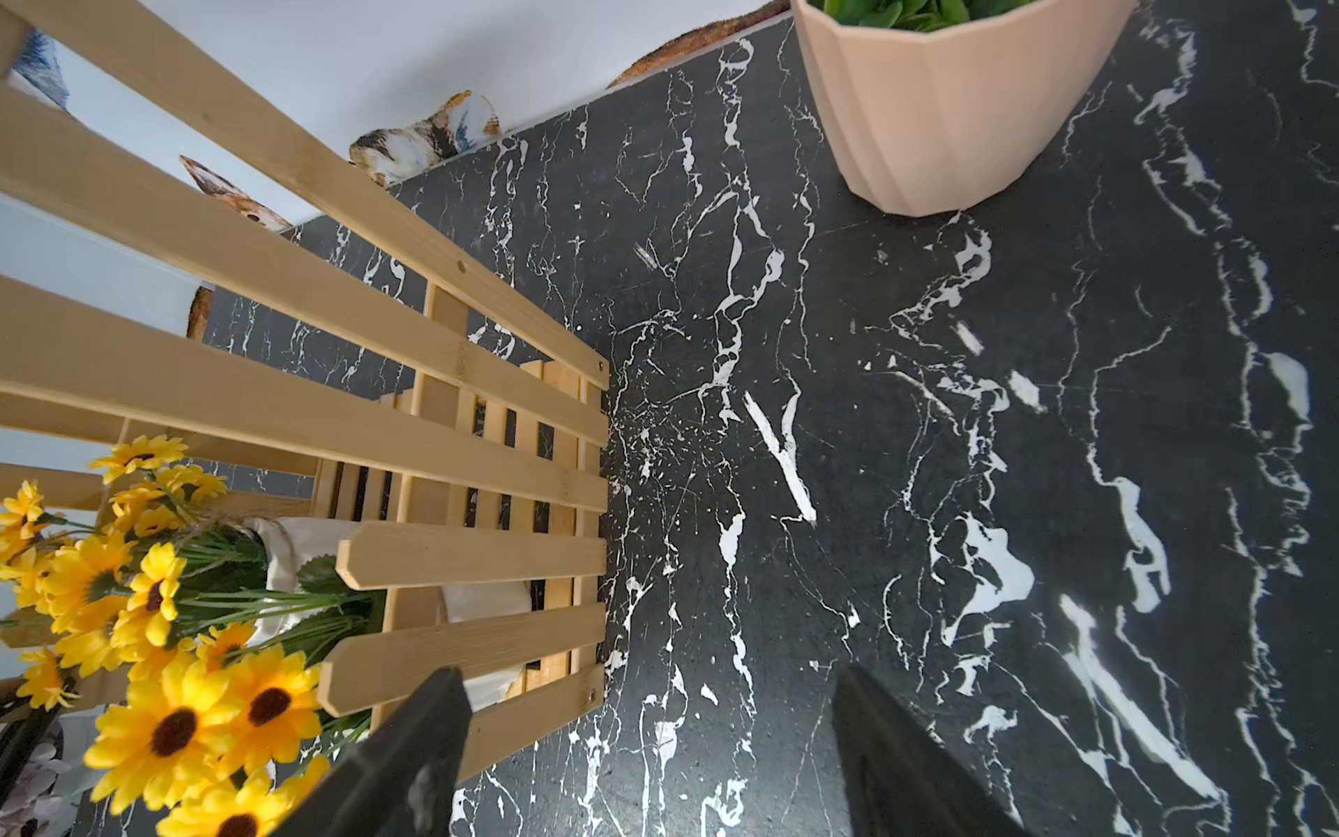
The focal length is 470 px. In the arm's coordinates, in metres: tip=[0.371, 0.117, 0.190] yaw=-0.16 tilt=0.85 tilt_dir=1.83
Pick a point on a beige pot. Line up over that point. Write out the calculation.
Beige pot: at (941, 109)
Going straight down, the gripper lands at: (793, 621)
Offset right in the image ≈ 0.087 m
Offset up in the image ≈ 0.186 m
Image right, in the arm's axes = (cos(yaw), sin(yaw)) = (cos(-0.16), sin(-0.16)) = (0.987, -0.159)
Image up, in the arm's axes = (-sin(yaw), cos(yaw)) = (0.159, 0.987)
Move = offset right × image right + offset up × image up = 0.087 × (0.987, -0.159) + 0.186 × (0.159, 0.987) = (0.115, 0.170) m
Target = tip + move = (0.371, 0.117) + (0.115, 0.170) = (0.486, 0.287) m
Length of the move = √(0.115² + 0.170²) = 0.205 m
Lined up before the move (within 0.02 m)? 0.205 ≥ 0.02, so no
